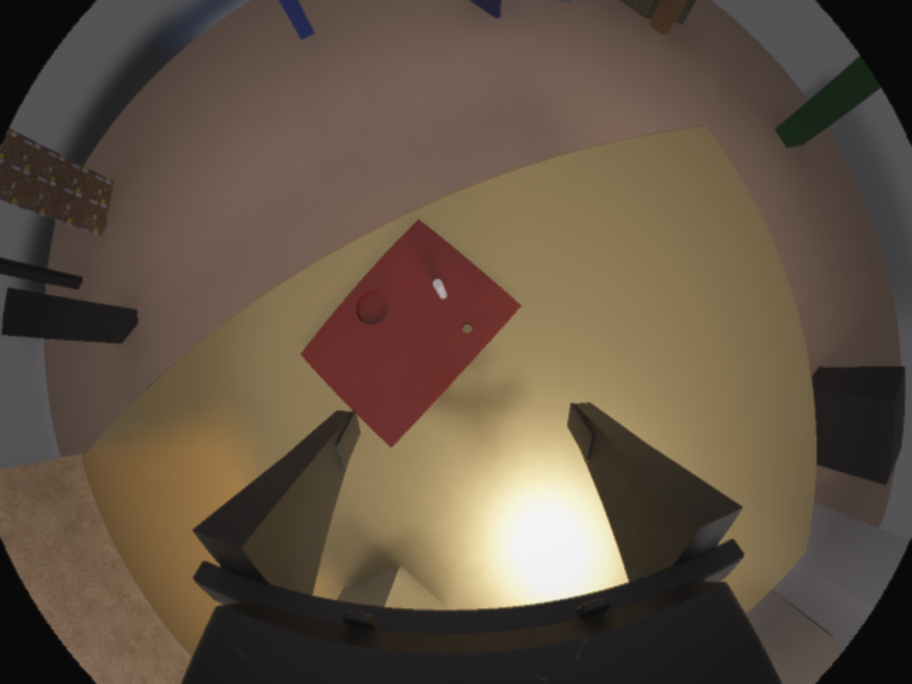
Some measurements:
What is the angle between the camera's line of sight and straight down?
4 deg

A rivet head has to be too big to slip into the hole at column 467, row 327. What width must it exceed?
0.6 centimetres

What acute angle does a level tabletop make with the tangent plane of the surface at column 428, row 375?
0 deg

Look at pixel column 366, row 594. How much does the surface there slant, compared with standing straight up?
0 deg

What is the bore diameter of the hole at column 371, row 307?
2.2 centimetres

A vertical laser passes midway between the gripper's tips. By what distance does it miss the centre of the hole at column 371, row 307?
8.0 centimetres

